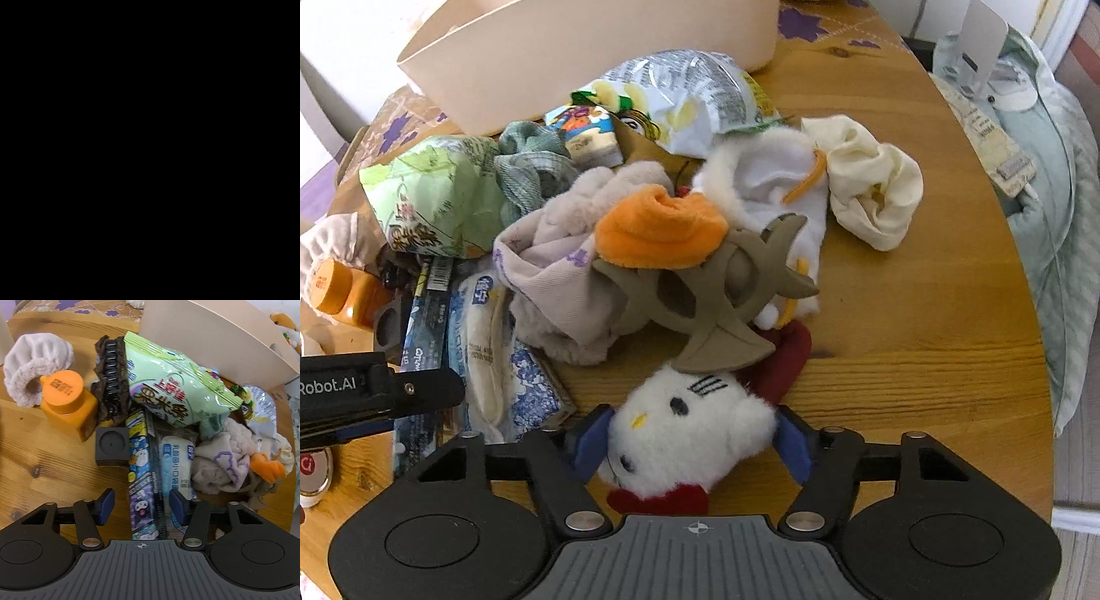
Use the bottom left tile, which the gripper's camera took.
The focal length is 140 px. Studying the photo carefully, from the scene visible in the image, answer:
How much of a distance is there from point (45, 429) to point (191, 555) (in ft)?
0.607

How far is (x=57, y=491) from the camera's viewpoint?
12.9cm

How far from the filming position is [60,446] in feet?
0.466

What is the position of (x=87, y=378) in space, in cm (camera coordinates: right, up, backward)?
(-8.5, 9.9, -16.5)

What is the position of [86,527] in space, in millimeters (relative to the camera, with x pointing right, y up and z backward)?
(-33, -41, -62)

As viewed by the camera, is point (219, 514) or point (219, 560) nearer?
point (219, 560)

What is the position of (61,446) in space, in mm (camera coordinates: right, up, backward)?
(-102, 5, -143)

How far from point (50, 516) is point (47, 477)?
0.274 ft

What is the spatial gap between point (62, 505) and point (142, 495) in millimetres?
92

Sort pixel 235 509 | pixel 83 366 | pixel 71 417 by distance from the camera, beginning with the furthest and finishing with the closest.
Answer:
1. pixel 83 366
2. pixel 71 417
3. pixel 235 509

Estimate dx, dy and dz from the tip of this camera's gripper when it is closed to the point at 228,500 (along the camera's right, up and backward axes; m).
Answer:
(0.129, -0.037, -0.053)

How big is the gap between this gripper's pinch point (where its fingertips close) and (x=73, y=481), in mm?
77

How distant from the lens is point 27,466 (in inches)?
4.69

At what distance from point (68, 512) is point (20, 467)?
10.8cm

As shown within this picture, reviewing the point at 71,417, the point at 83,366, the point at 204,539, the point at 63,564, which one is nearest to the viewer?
the point at 63,564

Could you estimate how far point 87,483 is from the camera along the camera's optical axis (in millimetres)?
145

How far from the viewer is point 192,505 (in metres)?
0.095

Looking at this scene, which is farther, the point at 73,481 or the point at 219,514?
the point at 73,481

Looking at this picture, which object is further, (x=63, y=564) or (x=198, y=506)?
(x=198, y=506)

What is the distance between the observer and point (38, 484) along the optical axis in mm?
121

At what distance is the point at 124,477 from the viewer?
0.514 feet

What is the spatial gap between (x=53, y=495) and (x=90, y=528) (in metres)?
0.099

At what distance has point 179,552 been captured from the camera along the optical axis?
0.049m

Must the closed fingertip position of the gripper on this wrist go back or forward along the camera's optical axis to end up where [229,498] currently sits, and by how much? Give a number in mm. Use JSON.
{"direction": "forward", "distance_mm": 53}

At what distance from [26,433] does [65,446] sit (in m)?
0.058

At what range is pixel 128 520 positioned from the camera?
14.7 centimetres

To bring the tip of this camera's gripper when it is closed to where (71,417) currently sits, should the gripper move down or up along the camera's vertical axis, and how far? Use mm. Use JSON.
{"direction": "up", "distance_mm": 66}
